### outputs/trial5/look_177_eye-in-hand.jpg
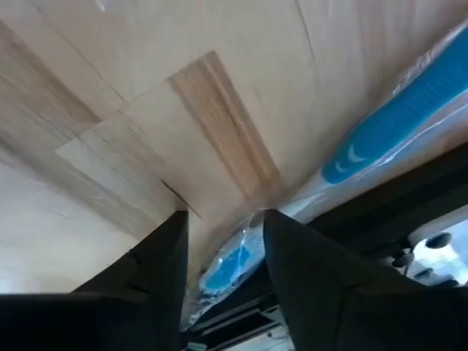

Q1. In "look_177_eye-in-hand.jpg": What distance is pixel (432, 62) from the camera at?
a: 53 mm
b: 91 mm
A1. b

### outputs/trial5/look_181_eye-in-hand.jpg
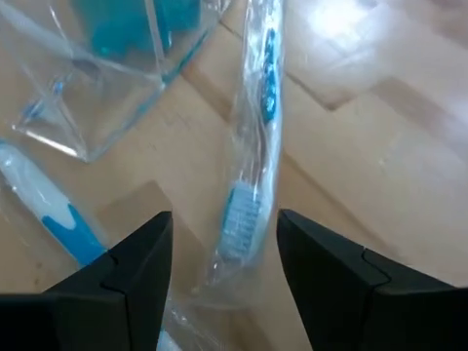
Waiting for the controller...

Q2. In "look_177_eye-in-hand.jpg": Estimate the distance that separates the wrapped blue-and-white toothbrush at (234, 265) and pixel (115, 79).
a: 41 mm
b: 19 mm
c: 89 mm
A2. c

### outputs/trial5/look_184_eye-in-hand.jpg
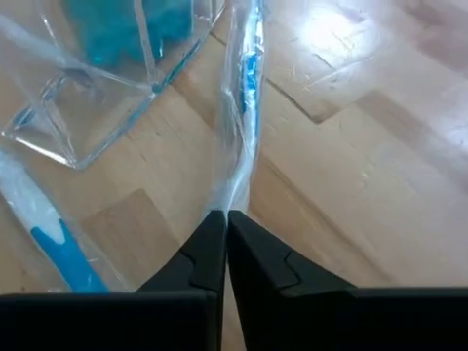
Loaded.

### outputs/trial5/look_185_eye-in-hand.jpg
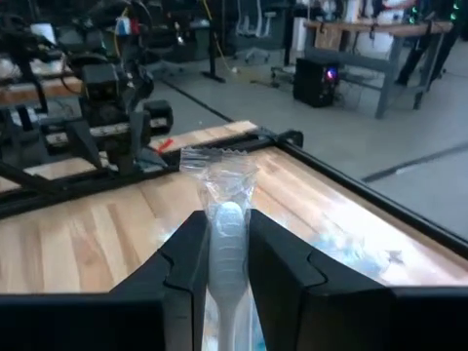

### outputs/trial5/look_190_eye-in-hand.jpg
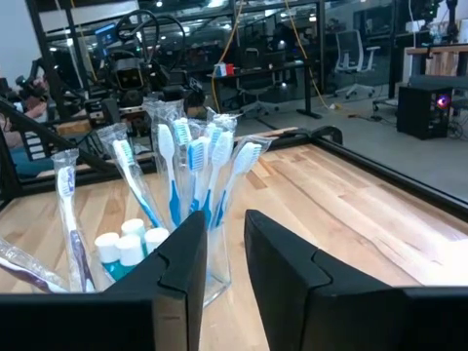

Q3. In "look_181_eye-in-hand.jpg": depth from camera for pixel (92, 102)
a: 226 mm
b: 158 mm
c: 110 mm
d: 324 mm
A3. b

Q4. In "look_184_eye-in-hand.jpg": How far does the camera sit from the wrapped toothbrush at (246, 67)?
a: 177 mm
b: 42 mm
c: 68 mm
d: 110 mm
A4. a

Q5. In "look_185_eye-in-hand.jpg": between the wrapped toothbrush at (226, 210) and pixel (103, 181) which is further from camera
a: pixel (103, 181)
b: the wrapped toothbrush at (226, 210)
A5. a

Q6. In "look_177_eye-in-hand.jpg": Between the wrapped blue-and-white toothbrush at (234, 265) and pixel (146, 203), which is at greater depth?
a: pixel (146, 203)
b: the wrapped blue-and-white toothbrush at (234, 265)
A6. b

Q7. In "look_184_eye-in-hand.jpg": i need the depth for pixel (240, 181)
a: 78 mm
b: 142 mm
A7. b

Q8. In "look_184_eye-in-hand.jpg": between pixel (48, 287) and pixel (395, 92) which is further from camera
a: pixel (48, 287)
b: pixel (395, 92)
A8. b

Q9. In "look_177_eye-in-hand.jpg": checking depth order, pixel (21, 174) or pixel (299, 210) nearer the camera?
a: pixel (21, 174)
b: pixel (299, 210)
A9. a

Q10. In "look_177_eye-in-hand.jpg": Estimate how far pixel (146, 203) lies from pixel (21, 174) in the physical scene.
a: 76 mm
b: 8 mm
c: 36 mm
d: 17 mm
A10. c

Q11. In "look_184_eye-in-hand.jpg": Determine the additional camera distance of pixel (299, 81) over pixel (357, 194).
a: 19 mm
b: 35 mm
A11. b

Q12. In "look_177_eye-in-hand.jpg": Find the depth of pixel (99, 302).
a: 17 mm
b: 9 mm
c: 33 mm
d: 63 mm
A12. c

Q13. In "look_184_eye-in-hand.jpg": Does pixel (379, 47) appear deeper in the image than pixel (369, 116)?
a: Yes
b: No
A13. a

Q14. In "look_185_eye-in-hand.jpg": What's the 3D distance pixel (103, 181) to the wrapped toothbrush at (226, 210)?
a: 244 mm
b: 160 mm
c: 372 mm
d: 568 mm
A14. d

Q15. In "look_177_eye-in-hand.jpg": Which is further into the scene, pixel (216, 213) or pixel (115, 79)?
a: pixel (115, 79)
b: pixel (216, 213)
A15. b

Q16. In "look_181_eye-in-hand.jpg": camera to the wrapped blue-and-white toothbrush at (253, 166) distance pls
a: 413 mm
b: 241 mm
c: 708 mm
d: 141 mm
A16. d

